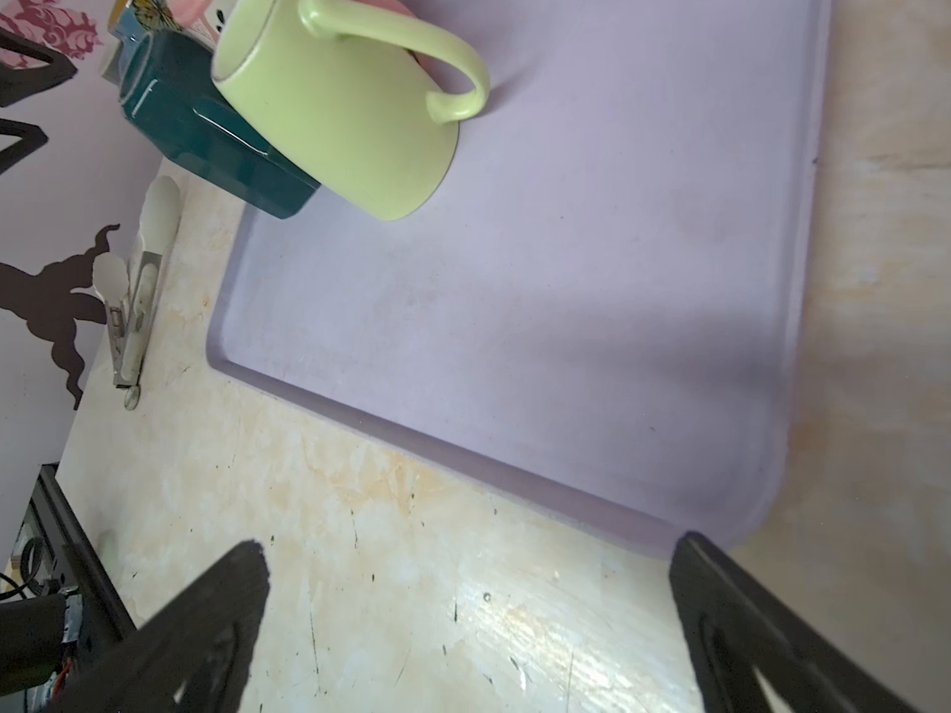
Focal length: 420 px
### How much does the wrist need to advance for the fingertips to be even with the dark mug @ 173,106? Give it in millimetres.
214 millimetres

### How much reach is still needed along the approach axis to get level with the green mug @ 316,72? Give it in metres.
0.146 metres

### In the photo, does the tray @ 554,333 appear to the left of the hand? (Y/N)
N

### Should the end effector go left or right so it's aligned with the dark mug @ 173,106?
left

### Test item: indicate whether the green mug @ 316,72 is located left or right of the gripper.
left

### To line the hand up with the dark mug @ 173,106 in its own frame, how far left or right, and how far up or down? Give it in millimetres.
left: 179 millimetres; up: 84 millimetres

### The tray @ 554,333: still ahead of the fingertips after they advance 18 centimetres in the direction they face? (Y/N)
N

